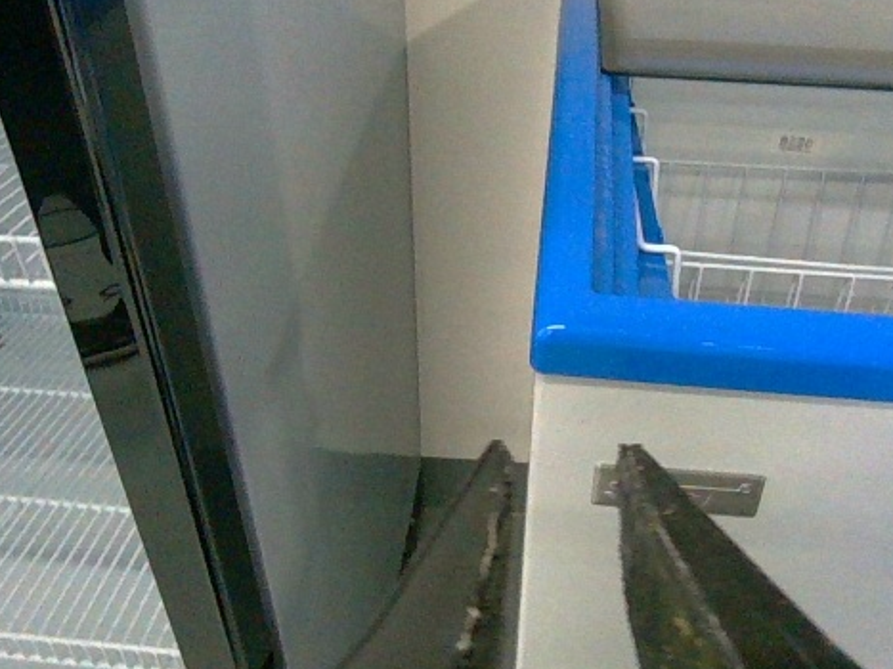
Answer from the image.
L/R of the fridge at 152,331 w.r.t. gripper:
left
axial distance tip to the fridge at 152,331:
18.9 centimeters
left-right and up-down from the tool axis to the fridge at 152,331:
14.9 centimeters to the left, then 9.5 centimeters down
